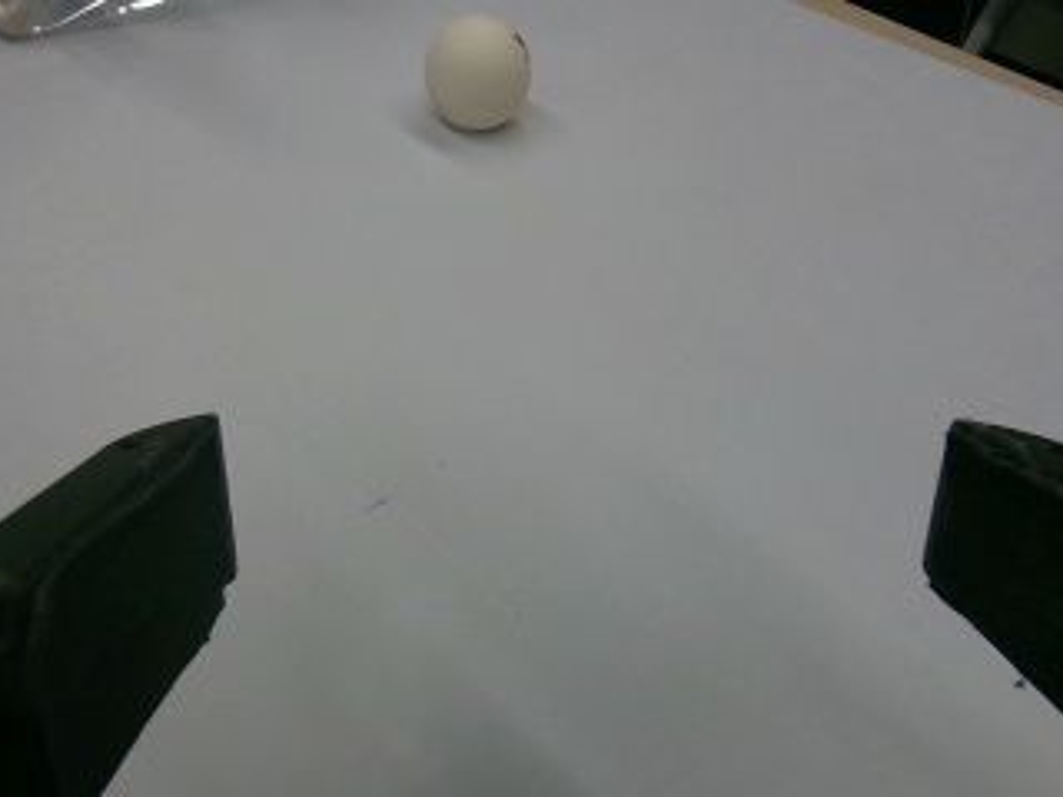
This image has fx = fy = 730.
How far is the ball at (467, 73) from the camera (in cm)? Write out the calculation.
Real size ~ 3.7 cm
Edge pixels: (426, 73), (529, 73)
Apparent size = 529 - 426 = 103 px
Depth = focal length * real size / apparent size = 730 * 3.7 / 103 = 26.2 cm
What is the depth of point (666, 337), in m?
0.219
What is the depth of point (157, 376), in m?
0.187
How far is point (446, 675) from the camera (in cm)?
14.8
